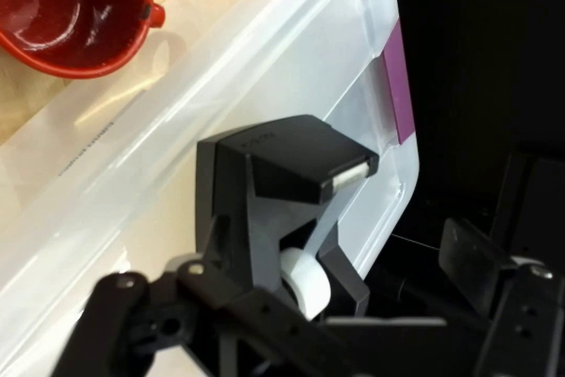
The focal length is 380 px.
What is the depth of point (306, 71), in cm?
21.6
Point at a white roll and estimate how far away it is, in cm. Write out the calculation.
Pixel: (303, 274)
Endpoints: (290, 248), (322, 310)
Size in the image = √((322 − 290)² + (310 − 248)²) = 70 px
Real size ≈ 3.5 cm
Depth = focal length × real size / size in the image = 380 × 3.5 / 70 = 19.0 cm
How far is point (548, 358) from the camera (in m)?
0.075
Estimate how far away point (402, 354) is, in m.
0.085
